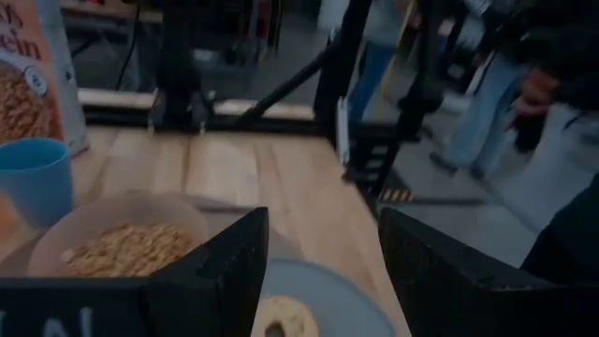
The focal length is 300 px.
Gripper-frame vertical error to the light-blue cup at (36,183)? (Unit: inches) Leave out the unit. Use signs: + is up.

-3

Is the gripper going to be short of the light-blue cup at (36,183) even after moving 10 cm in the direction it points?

yes

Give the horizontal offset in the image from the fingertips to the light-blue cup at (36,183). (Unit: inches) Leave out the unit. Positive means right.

-13

